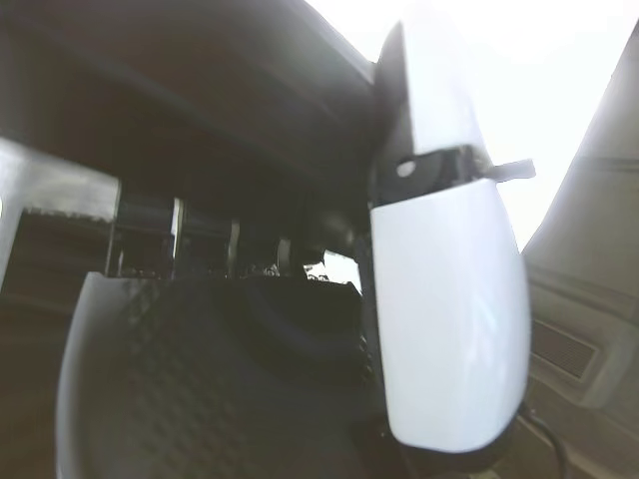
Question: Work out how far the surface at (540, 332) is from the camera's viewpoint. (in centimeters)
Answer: 186

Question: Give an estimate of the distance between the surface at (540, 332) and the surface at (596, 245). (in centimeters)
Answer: 55

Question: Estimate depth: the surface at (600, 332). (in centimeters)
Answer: 170

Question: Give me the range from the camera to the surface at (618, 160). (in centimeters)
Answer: 168

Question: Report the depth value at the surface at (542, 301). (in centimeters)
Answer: 186

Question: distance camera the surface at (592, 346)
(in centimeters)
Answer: 171

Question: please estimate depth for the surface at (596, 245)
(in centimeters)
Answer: 173

